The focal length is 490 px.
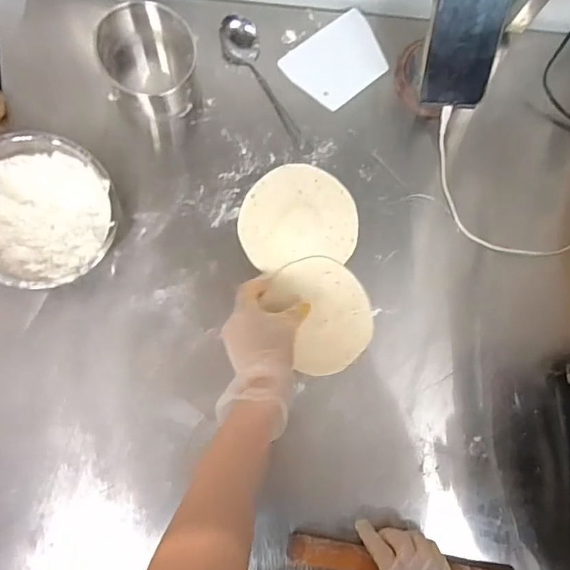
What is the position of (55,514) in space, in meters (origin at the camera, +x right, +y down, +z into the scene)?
(-0.234, 0.238, 0.508)

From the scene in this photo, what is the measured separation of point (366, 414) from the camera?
0.79 meters

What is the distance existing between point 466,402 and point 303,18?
24.16 inches

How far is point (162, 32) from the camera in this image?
0.57 m

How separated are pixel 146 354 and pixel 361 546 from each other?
0.32 meters

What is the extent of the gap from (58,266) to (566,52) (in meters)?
0.69

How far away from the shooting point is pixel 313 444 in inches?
21.87

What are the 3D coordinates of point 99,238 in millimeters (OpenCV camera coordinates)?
(-182, -43, 522)

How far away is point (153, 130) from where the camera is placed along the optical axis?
25.22 inches

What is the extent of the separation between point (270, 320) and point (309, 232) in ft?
0.44

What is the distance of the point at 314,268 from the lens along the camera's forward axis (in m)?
0.57

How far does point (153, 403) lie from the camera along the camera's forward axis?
54.7cm

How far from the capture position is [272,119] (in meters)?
0.60

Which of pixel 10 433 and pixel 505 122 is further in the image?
pixel 505 122

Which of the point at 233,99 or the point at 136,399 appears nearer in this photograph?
the point at 136,399

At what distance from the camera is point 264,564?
1.699 feet

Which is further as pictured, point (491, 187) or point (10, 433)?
point (491, 187)

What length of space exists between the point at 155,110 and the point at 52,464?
41.0 cm

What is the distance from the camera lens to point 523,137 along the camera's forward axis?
32.22 inches

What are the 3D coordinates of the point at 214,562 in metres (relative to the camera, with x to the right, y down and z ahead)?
(-0.050, 0.201, 0.340)

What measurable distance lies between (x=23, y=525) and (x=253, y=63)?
0.56 metres

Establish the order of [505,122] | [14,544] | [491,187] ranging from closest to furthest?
[14,544] < [505,122] < [491,187]

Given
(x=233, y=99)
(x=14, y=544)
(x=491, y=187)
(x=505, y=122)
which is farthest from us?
(x=491, y=187)
